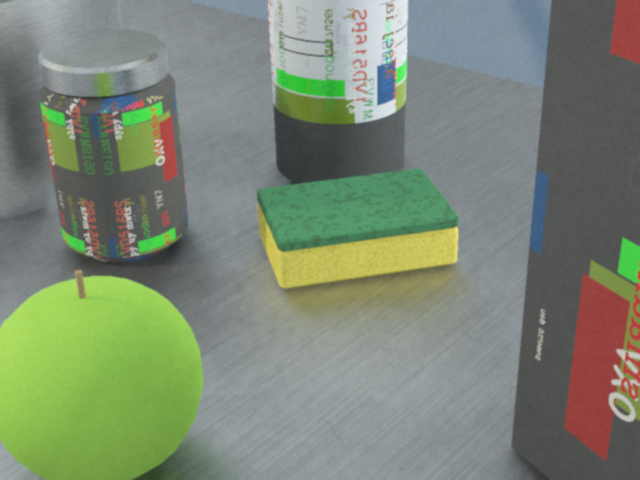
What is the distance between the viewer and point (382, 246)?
483 millimetres

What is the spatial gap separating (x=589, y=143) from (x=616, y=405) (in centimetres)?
8.5

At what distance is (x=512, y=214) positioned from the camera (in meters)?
0.543

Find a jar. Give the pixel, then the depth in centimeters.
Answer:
(114,143), 47.2 centimeters

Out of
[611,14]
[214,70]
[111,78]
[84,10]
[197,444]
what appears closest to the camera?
[611,14]

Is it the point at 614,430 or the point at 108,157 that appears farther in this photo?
the point at 108,157

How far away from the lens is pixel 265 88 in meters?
0.713

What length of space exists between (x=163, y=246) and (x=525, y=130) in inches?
10.04

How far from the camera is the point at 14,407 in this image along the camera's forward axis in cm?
33.5

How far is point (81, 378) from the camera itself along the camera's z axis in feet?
1.082

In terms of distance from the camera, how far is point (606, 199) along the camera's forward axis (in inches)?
11.88

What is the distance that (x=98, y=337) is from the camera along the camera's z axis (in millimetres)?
336

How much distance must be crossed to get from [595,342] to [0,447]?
0.736 ft

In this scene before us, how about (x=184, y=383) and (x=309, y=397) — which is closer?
(x=184, y=383)

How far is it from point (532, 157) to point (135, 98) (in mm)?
251

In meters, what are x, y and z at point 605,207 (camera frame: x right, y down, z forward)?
(0.085, -0.010, 0.303)

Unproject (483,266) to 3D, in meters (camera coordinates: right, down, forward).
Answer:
(0.080, 0.013, 0.497)

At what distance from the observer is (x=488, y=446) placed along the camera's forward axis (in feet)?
1.259
